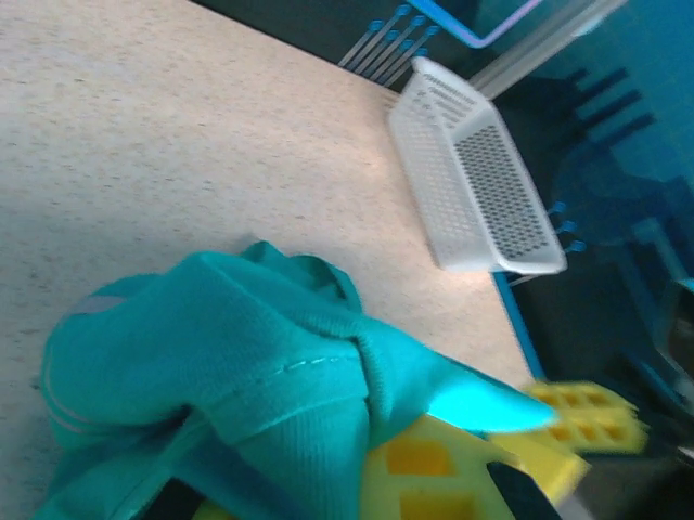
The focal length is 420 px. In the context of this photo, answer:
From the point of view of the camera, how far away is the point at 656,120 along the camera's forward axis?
615mm

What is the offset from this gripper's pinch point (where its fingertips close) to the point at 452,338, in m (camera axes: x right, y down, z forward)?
(0.142, 0.073, 0.479)

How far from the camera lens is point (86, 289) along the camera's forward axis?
29.8 centimetres

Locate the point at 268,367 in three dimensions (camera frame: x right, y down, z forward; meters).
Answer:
(-0.012, 0.017, 0.065)

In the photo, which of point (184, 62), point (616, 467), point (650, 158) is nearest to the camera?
point (616, 467)

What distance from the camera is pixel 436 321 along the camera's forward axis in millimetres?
564

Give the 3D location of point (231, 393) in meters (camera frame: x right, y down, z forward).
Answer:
(-0.018, 0.021, 0.066)

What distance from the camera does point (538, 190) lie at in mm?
737

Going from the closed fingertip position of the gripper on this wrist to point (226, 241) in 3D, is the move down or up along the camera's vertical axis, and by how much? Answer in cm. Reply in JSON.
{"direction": "up", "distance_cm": 5.1}

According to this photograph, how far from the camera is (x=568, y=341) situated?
695 mm

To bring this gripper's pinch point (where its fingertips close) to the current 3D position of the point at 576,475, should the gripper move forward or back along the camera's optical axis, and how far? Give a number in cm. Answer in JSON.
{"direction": "forward", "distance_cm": 8.3}

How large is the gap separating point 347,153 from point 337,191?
7.9 cm

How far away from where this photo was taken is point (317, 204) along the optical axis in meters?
0.502

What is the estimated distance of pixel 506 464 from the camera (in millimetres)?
63

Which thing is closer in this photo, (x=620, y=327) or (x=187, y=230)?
(x=187, y=230)

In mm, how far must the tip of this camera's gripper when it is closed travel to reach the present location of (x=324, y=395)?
29

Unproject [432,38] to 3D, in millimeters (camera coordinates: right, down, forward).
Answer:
(136, -354, 670)

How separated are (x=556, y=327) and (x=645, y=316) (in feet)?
0.427

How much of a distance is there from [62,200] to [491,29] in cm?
67.2

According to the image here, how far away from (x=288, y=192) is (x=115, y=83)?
194 millimetres

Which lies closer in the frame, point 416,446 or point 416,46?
point 416,446

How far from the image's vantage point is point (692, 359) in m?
0.192

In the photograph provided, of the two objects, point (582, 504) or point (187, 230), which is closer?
point (582, 504)

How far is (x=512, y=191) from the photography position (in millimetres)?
750

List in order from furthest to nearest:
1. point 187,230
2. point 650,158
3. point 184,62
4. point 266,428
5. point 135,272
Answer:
point 650,158, point 184,62, point 187,230, point 135,272, point 266,428

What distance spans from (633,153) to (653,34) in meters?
0.175

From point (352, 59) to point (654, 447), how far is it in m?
0.640
